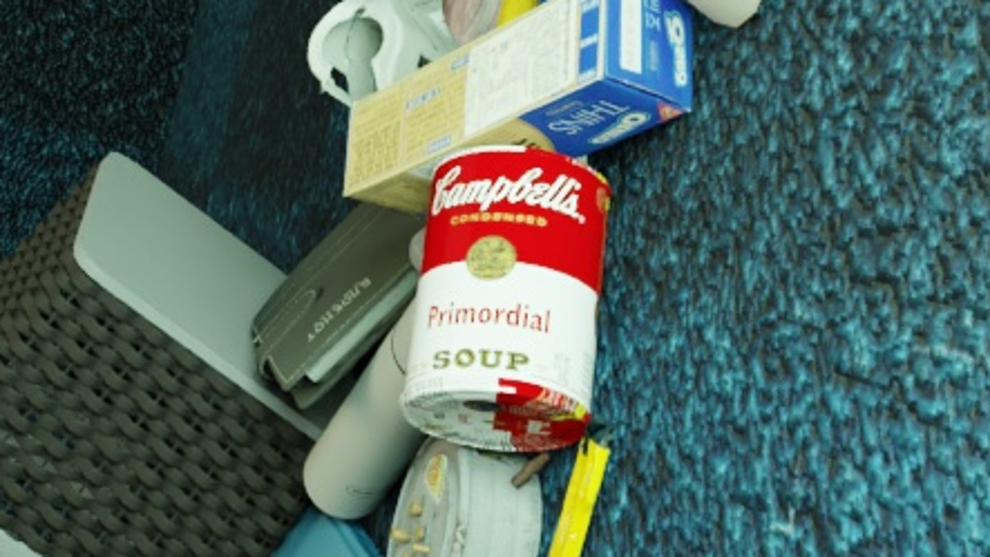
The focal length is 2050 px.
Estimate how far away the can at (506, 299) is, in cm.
94.5
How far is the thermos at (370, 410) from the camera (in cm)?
116.7
